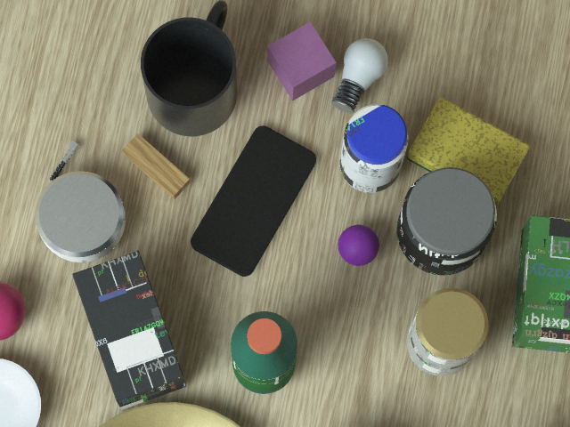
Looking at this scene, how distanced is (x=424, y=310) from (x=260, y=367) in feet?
0.520

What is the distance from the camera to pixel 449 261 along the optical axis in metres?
1.856

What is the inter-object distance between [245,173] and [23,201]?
0.718 feet

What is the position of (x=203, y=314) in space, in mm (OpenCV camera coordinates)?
(-79, 98, 1918)

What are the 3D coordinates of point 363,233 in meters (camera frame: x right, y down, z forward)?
(0.075, 0.019, 1.898)

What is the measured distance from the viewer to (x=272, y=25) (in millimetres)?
1982

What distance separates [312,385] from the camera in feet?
6.248

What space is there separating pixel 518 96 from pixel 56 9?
1.540ft

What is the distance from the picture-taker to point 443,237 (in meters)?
1.834

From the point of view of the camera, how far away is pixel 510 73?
6.476ft

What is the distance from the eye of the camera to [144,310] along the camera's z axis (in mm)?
1845

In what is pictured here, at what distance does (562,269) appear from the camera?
73.24 inches

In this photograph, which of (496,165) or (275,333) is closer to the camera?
(275,333)

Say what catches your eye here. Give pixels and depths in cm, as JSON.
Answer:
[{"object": "mug", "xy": [191, 74], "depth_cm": 196.5}, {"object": "bulb", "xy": [359, 72], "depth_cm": 193.3}]

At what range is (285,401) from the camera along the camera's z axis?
1901 millimetres

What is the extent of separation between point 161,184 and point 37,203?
12.1cm
